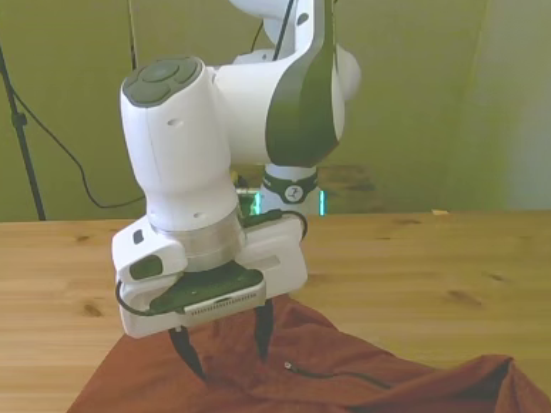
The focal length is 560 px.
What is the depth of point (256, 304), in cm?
59.9
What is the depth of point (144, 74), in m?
0.457
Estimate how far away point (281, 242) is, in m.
0.552
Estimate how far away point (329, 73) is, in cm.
49.2
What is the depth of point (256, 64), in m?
0.517
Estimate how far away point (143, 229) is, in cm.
54.1
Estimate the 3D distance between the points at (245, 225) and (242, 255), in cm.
3.0
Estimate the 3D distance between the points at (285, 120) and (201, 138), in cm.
8.3
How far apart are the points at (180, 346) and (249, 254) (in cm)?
13.6
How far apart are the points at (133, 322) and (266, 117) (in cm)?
24.1
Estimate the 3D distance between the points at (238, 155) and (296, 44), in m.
0.123
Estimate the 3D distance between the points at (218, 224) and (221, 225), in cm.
0.4
